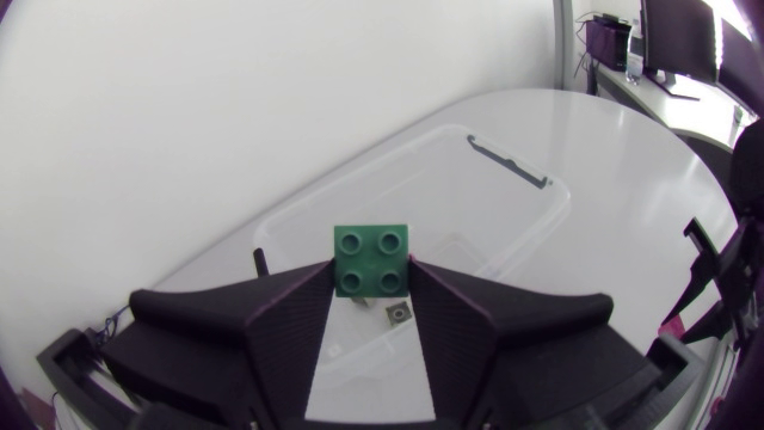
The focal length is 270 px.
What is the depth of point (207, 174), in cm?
48.6
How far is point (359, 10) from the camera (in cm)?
48.9
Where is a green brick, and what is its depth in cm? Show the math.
Pixel: (370, 245)
Edges: (371, 226), (371, 296)
Apparent span = 296 - 226 = 70 px
Actual span ≈ 2.9 cm
Depth = focal length × actual span / apparent span = 270 × 2.9 / 70 = 11.2 cm
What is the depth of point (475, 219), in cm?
42.5
